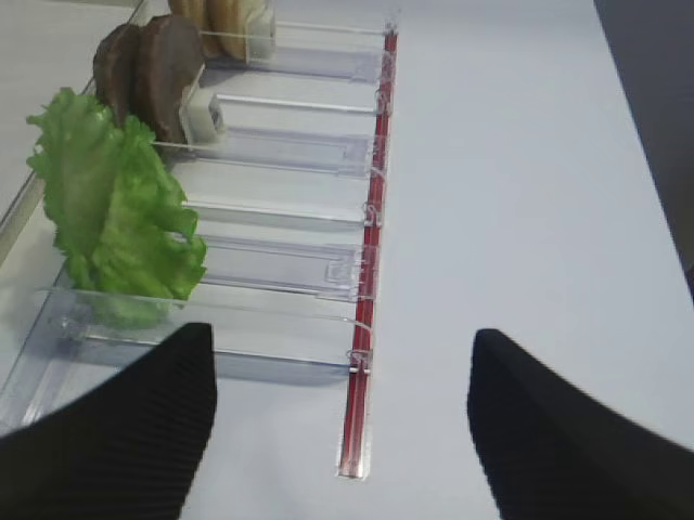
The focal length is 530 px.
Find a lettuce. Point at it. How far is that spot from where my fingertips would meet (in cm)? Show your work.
Where the fingertips would meet: pixel (348, 351), depth ~ 12.2 cm
Lettuce: pixel (126, 238), depth ~ 28.0 cm
Forward = object depth - fingertip depth = 28.0 - 12.2 = 15.8 cm
Right of the fingertips ~ -11.7 cm
Down from the fingertips ~ -2.8 cm
Total distance = sqrt(forward**2 + right**2 + down**2) = sqrt(15.8**2 + (-11.7)**2 + (-2.8)**2) = 19.9 cm
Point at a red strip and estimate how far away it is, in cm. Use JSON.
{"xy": [355, 417], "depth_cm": 28.1}
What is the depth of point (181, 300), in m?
0.28
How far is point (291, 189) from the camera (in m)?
0.38
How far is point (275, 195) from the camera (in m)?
0.37
